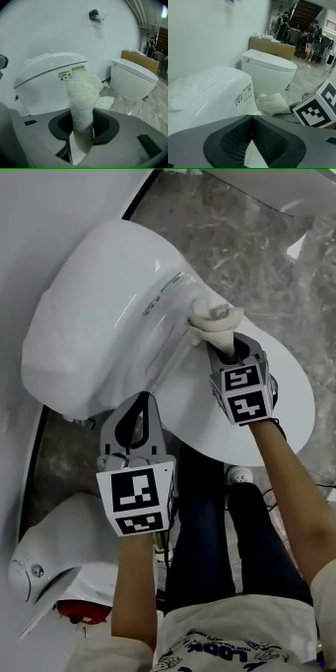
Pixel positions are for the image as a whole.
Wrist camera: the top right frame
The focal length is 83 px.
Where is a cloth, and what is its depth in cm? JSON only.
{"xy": [275, 103], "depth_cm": 24.5}
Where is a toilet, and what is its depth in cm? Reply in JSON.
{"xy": [202, 103], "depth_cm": 14.8}
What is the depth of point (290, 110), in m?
0.237
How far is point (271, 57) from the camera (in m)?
1.109
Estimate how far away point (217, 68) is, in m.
0.291
